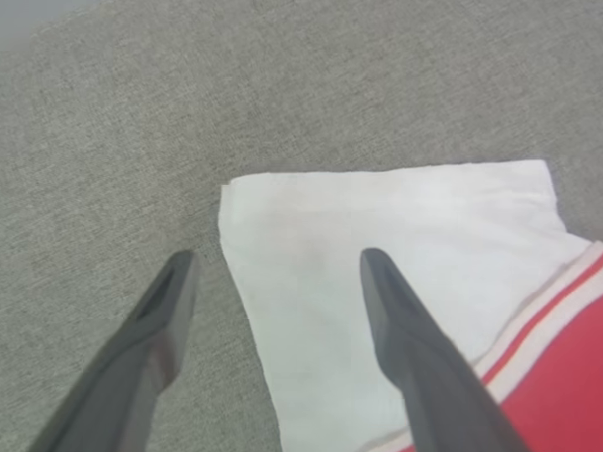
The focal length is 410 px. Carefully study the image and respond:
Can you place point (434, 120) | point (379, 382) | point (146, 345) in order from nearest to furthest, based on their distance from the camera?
point (146, 345)
point (379, 382)
point (434, 120)

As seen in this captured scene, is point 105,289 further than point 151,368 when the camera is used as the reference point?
Yes

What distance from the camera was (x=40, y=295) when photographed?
0.16 m

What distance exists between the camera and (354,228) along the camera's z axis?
171mm

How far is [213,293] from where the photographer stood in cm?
16.5

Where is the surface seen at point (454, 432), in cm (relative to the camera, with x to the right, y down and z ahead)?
(2.4, 3.2, 6.3)

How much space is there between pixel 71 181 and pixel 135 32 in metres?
0.08

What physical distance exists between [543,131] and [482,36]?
5.4cm

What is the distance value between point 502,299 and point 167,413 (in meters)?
0.14

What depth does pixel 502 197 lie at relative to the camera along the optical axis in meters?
0.18

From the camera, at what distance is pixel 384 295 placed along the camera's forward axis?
91 millimetres

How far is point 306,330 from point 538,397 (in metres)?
0.10

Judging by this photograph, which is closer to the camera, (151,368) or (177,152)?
(151,368)

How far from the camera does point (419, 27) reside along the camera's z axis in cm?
19.5

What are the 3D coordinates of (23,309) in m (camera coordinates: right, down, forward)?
(-0.112, 0.034, 0.160)

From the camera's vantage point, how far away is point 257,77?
7.28 inches

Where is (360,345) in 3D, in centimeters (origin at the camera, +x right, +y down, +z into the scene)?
(2.4, 4.8, 16.5)

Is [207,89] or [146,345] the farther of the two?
[207,89]

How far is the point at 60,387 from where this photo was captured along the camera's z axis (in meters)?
0.16

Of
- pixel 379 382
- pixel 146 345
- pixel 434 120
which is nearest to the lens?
pixel 146 345

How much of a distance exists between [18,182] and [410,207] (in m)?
0.17

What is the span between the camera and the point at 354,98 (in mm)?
184

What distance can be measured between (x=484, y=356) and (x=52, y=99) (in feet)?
0.72
